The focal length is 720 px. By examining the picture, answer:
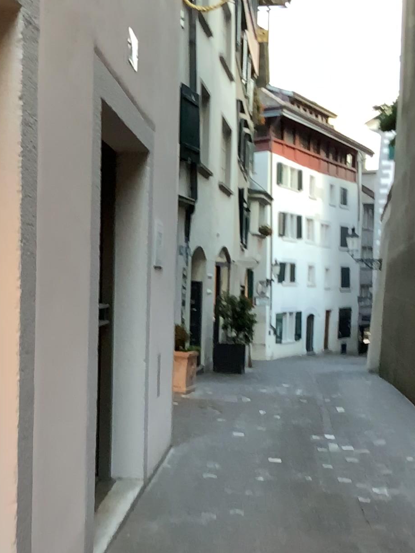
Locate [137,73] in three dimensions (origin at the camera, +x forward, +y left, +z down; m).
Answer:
(4.03, 0.39, -1.12)

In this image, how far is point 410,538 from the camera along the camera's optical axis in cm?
375

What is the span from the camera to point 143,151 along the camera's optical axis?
4.48m

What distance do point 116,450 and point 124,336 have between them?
2.36 feet

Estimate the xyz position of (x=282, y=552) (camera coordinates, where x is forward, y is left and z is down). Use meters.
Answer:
(3.48, -0.37, 1.36)

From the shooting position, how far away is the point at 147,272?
15.3 feet

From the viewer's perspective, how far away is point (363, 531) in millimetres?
3830

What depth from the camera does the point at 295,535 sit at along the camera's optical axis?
3726 millimetres

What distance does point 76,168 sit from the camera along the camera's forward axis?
8.26 feet

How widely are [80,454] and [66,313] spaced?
51 centimetres

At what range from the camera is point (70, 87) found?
254 cm

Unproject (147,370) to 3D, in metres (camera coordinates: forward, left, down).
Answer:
(4.74, 0.40, 0.63)

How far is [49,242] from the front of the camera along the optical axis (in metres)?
2.36

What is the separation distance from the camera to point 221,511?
4.03 meters
